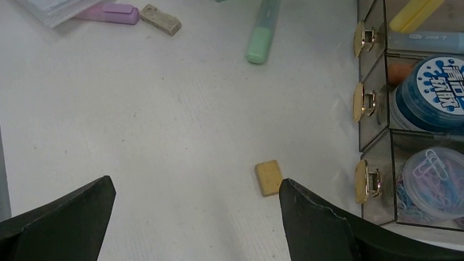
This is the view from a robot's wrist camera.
Turning the photo 90 degrees so its right edge becomes the bottom, would the tan eraser @ column 269, row 177 be below or above the gripper?

below

If x runs from the photo's left edge rightward, is the lilac marker @ column 109, row 13's x minus the tan eraser @ column 269, row 177's x negative?

yes

If I nudge the green marker @ column 263, row 29 horizontally to increase its separation from the gripper, does it move left or right?

right

If the gripper must move away from the green marker @ column 263, row 29, should it shift left or right in this view?

left

Suppose the image is cut down the middle and the two halves trade places. Would the lilac marker @ column 109, row 13 then sit in the left-hand half?

no

